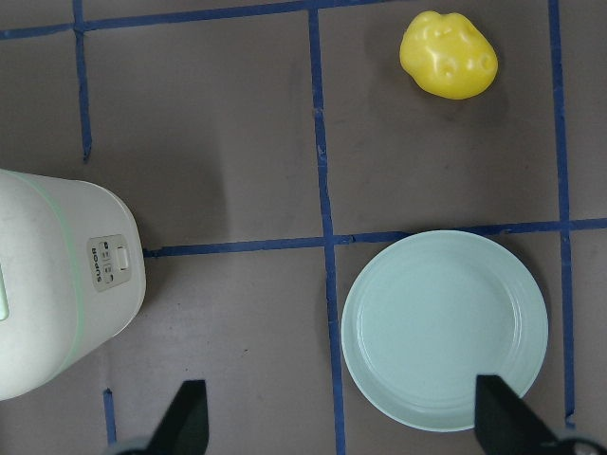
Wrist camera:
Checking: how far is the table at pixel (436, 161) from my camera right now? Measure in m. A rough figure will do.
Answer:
0.45 m
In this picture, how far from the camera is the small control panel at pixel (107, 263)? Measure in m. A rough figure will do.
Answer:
0.36 m
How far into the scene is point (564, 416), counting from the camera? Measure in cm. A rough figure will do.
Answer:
46 cm
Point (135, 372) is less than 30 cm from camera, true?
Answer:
No
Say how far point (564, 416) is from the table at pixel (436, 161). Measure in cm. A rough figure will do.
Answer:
30 cm
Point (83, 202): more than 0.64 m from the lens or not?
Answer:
No
